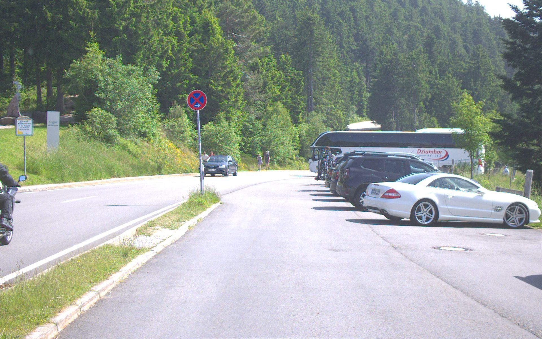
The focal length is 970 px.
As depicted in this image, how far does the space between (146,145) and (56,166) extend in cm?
2094

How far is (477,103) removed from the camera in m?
44.3

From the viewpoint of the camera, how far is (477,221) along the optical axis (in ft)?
77.7

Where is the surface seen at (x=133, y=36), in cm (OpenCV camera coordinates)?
(-1095, -1040, 7811)

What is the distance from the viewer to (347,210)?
2716 centimetres

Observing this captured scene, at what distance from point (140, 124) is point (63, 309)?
64547mm

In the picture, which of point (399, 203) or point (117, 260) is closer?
point (117, 260)

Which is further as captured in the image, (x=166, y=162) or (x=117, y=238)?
(x=166, y=162)

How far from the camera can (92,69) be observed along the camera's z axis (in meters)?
69.6

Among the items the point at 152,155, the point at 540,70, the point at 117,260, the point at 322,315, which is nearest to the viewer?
the point at 322,315

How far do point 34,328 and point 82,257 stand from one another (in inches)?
247

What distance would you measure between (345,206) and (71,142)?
3461cm

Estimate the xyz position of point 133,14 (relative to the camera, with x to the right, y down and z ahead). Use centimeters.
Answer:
(-1076, -1193, 7690)

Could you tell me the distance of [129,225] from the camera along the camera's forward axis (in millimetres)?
19880

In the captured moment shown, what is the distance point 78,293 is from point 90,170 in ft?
146

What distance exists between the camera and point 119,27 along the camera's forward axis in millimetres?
79485

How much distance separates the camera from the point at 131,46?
3094 inches

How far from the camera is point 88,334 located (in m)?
8.28

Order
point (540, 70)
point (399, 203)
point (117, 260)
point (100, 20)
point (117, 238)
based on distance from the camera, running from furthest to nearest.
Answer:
point (100, 20), point (540, 70), point (399, 203), point (117, 238), point (117, 260)

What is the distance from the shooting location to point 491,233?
21913 mm

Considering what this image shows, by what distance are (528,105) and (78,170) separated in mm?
25155

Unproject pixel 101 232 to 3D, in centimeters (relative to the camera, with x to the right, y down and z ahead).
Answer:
(-320, 125, 1840)

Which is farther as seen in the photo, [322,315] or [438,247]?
[438,247]
